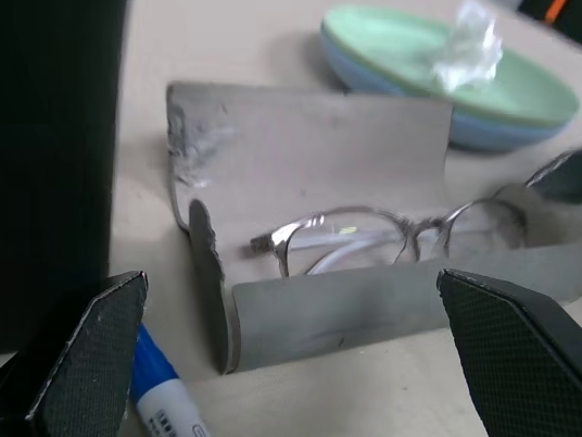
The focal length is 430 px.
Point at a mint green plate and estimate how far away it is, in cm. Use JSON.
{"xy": [394, 44], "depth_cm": 35.3}
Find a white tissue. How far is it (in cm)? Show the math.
Location: (469, 55)
Endpoints: (447, 40), (497, 65)
Size in the image = sqrt((497 - 447)^2 + (65 - 40)^2) = 56 px
Physical size: about 3.9 cm
Distance from the camera = focal length * physical size / size in the image = 430 * 3.9 / 56 = 29.9 cm
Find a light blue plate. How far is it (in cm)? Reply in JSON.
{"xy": [358, 74], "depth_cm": 26.7}
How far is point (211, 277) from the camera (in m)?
0.139
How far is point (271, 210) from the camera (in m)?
0.180
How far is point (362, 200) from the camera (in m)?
0.197
